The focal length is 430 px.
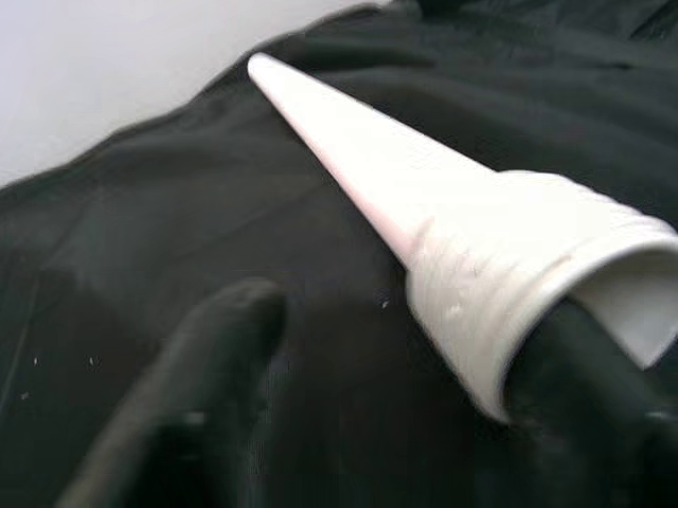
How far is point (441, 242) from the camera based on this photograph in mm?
89

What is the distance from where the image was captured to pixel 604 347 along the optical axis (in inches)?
2.48

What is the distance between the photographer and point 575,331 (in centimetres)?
6.5

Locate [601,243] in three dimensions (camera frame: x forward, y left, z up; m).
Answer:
(0.067, -0.041, 0.001)

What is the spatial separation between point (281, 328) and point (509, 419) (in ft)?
0.16

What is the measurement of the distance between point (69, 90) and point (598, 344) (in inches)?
15.80

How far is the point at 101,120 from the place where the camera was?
355 mm

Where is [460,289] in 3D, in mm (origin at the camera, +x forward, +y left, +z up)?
(79, -22, -8)

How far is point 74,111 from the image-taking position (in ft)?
1.14

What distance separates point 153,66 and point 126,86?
0.091 ft

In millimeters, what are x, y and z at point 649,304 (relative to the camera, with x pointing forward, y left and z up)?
(80, -58, -11)

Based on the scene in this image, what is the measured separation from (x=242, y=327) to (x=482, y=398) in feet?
0.15

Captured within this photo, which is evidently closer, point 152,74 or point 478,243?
point 478,243

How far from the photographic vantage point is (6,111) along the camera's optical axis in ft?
1.11

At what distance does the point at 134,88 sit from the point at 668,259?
0.38 m

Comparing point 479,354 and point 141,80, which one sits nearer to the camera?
point 479,354

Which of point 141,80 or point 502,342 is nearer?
point 502,342

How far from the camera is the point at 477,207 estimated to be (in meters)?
0.09

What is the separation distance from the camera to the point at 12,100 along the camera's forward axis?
335mm

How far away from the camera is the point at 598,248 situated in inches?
2.64
